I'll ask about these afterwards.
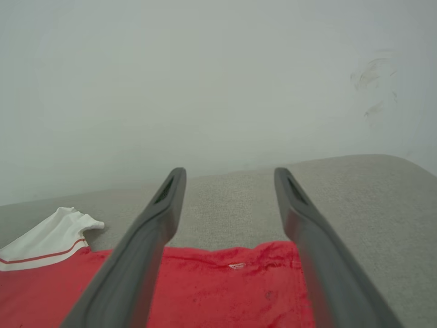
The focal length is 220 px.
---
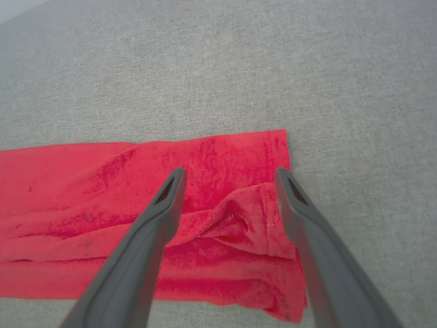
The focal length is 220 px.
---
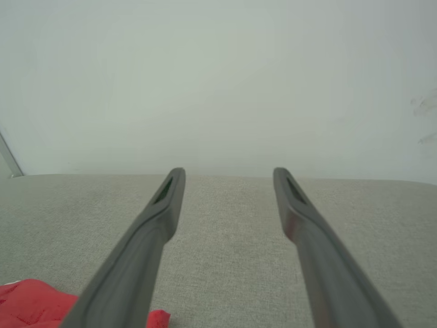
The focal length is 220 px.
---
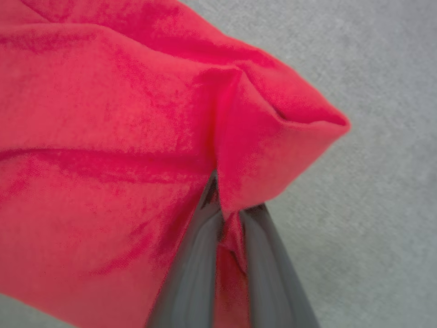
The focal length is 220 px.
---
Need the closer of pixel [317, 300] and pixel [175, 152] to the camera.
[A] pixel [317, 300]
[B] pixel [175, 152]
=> [B]
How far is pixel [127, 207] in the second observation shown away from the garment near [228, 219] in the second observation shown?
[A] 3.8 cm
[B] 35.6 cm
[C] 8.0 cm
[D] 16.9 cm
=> [C]
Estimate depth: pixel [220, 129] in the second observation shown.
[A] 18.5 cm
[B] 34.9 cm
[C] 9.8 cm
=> [A]
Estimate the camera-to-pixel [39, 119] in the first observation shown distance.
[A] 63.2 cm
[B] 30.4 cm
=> [A]
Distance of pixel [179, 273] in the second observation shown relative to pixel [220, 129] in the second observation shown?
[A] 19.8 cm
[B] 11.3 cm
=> [B]
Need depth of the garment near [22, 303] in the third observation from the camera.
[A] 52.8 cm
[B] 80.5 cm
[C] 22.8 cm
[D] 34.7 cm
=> [C]
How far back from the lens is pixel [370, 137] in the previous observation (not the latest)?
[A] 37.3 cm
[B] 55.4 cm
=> [B]
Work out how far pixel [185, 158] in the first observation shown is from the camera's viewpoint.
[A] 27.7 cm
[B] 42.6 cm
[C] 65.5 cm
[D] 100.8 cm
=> [C]
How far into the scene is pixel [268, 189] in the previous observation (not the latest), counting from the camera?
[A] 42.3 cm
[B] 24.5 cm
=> [A]
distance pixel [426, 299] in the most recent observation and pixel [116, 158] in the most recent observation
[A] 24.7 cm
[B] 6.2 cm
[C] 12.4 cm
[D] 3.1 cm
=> [A]
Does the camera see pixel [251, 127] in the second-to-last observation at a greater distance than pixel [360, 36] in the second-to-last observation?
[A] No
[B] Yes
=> [B]
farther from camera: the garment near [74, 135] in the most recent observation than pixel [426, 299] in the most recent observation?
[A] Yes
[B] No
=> [B]
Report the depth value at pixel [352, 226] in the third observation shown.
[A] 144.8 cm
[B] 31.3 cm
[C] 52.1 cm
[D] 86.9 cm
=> [B]
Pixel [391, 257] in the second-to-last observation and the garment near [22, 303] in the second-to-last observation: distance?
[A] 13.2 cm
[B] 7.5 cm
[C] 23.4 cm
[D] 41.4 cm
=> [D]
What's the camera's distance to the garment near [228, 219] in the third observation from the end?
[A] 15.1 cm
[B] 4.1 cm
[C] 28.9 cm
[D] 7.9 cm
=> [A]
